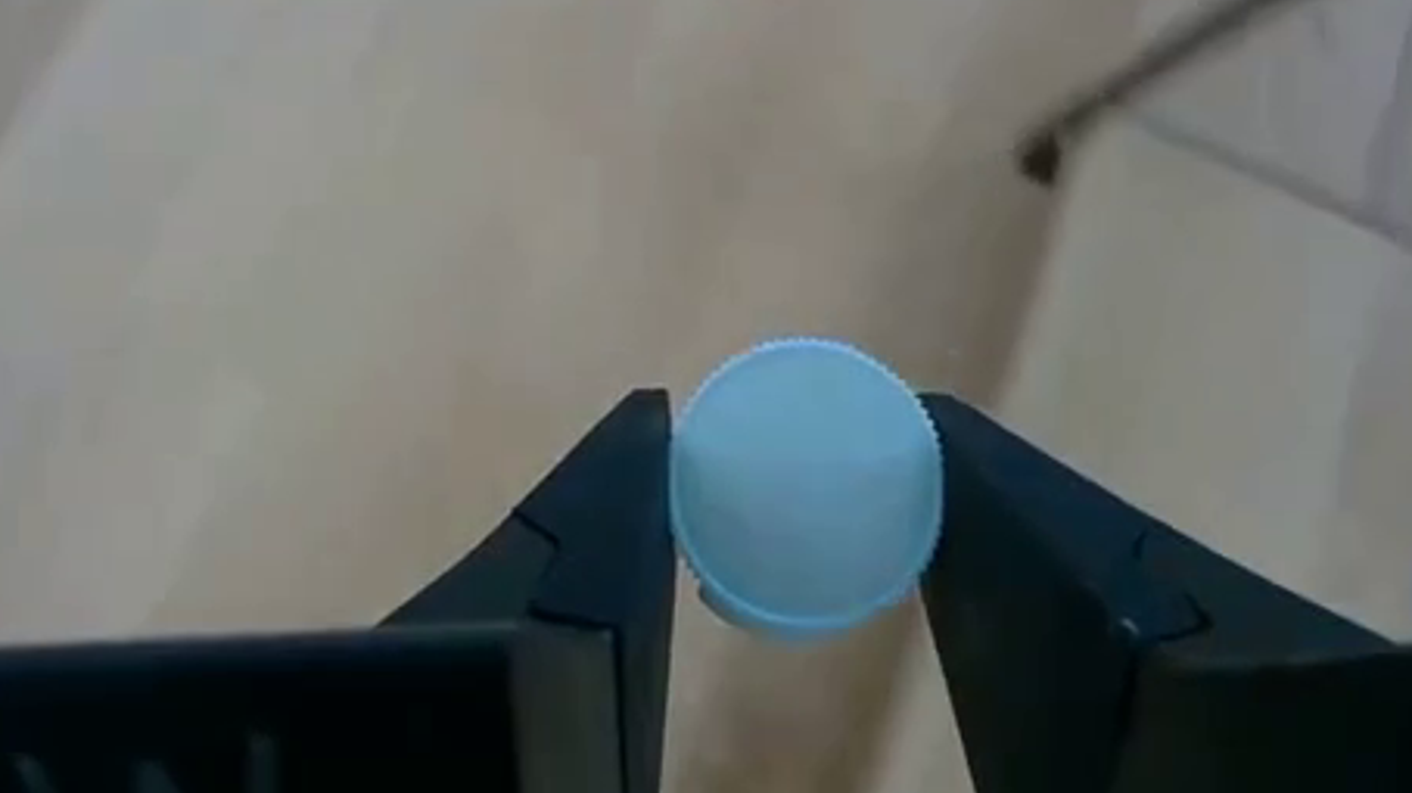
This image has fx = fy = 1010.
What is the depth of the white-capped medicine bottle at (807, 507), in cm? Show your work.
Real span ≈ 2.7 cm
Opposite edges: (807, 340), (807, 635)
Span in pixels = 635 - 340 = 295 px
Distance = focal length * real span / span in pixels = 1010 * 2.7 / 295 = 9.2 cm
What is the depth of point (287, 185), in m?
0.282
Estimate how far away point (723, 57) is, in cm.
30.9
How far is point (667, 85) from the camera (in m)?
0.305
